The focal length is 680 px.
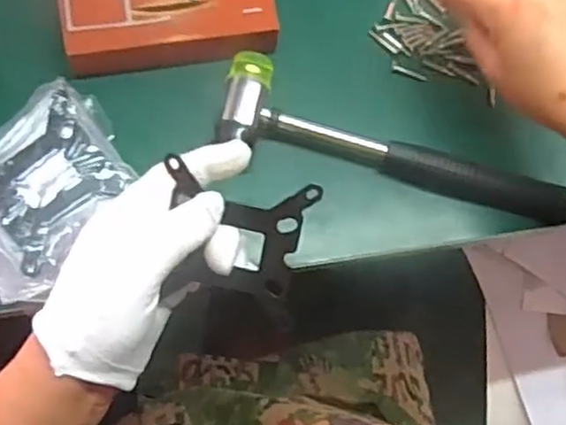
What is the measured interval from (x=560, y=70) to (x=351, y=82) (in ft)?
0.474

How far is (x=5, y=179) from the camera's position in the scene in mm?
417

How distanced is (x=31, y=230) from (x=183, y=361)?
0.184 metres

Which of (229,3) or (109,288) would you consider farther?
(229,3)

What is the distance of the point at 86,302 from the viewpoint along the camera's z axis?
34.1cm

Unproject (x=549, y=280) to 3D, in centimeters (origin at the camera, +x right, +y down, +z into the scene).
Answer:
(35.3, 9.0, 89.7)

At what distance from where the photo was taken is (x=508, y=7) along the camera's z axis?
387 mm

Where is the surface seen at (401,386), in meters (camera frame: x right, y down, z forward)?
(0.103, 0.150, 0.585)

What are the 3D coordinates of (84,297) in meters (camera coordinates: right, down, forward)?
(-0.100, 0.043, 0.343)

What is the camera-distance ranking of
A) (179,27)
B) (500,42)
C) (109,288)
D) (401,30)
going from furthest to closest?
(401,30), (179,27), (500,42), (109,288)

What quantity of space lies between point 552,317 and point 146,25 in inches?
27.45

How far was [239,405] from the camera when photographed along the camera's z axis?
41.2 centimetres

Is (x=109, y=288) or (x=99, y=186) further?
(x=99, y=186)

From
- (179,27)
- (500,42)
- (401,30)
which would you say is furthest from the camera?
(401,30)

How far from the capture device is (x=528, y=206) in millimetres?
449

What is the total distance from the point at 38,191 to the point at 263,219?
148 millimetres

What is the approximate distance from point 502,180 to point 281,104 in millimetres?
154

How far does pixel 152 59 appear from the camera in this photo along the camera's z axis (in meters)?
0.441

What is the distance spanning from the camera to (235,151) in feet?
1.235

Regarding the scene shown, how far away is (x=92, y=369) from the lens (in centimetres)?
34.7

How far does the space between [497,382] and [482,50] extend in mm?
639

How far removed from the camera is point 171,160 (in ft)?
1.207

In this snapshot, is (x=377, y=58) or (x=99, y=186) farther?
(x=377, y=58)
